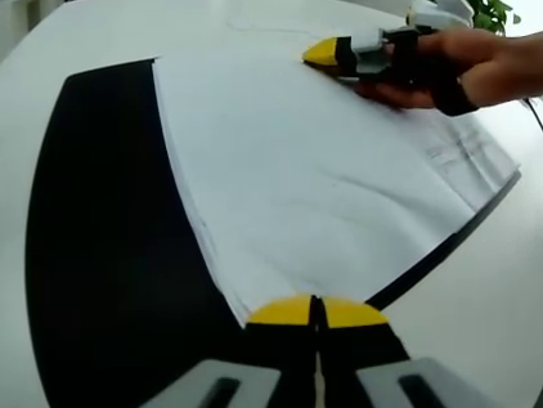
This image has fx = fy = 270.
Q1. What's the range from the camera to point 160,59 in cm?
A1. Around 26.3 centimetres.

Q2. Judging by depth only, is point 501,135 nearer to the viewer than point 241,130? True or false?
A2. False.

Q3. How far is point 490,349 from me, looking through this camera in cm?
A3. Around 11.1 centimetres.

Q4. How far away from the viewer does point 487,197 sit in cm?
A4. Around 18.6 centimetres.

